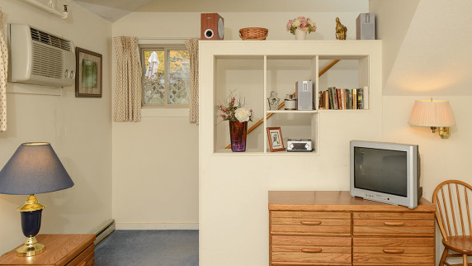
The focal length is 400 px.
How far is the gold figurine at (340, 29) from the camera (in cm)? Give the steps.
Opposite edges: (337, 17), (337, 39)
True size ~ 18.9 cm
Size in the image = 39 - 17 = 22 px
Depth = focal length * true size / size in the image = 400 * 18.9 / 22 = 343.6 cm
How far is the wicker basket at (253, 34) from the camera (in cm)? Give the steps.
Opposite edges: (238, 33), (268, 33)
True size ~ 24.3 cm
Size in the image = 268 - 238 = 30 px
Depth = focal length * true size / size in the image = 400 * 24.3 / 30 = 324.0 cm
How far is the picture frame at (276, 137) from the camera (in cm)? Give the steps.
Opposite edges: (273, 126), (277, 151)
True size ~ 21.1 cm
Size in the image = sqrt((277 - 273)**2 + (151 - 126)**2) = 25 px
Depth = focal length * true size / size in the image = 400 * 21.1 / 25 = 337.6 cm
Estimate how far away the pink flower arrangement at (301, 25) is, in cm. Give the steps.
Opposite edges: (286, 26), (315, 24)
True size ~ 24.9 cm
Size in the image = sqrt((315 - 286)**2 + (26 - 24)**2) = 29 px
Depth = focal length * true size / size in the image = 400 * 24.9 / 29 = 343.4 cm
